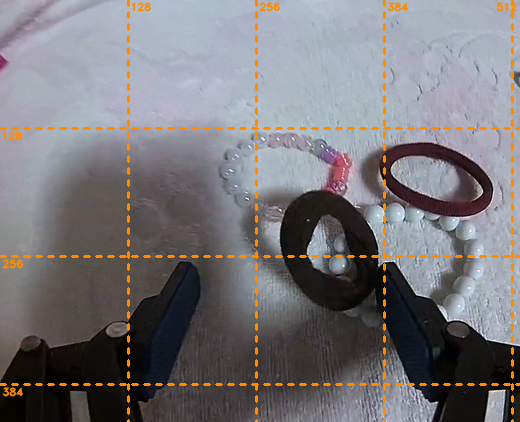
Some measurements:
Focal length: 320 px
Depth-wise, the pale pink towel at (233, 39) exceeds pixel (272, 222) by 2.3 inches.
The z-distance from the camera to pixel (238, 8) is 8.5 inches.
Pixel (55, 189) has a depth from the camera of 5.7 inches.
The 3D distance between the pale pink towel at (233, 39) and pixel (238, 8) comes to 2.1 inches.
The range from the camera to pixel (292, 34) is 7.5 inches.
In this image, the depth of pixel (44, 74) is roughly 7.9 inches.
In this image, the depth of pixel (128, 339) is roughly 3.0 inches.
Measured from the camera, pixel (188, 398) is 4.0 inches away.
